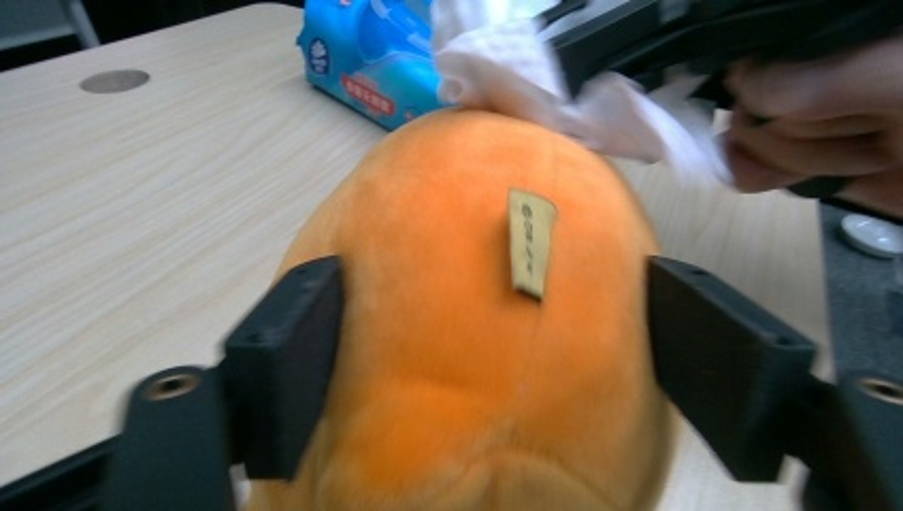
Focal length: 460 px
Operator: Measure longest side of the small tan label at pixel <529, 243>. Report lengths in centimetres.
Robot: 2.0 cm
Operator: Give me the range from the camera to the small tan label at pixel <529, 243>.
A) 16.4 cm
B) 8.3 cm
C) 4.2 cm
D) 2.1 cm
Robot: B
